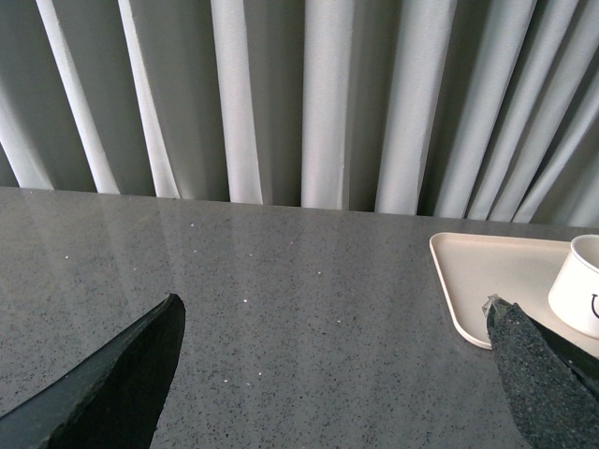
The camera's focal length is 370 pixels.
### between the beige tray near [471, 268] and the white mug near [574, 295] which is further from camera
The beige tray.

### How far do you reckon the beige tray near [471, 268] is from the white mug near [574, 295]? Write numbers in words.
Five inches.

